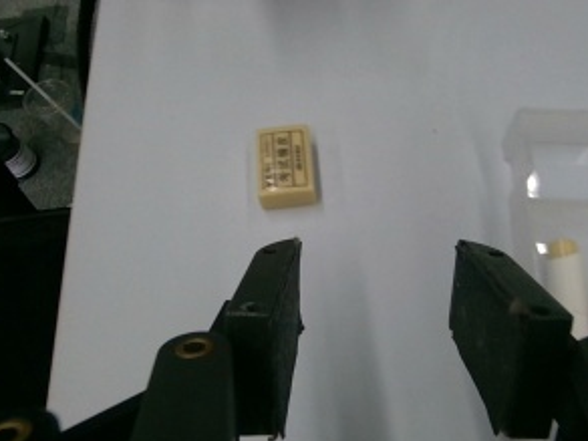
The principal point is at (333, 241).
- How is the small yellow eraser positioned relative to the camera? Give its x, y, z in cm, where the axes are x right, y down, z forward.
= [-2.0, -3.6, 18.0]
